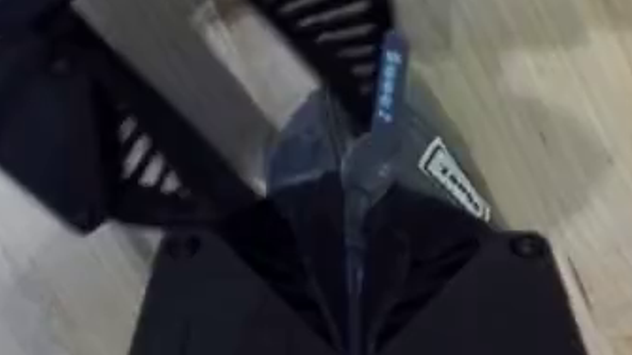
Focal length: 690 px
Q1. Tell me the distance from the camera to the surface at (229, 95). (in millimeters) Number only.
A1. 302

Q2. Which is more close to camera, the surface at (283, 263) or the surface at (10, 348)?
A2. surface at (283, 263)

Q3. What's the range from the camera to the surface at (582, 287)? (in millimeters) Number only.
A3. 313

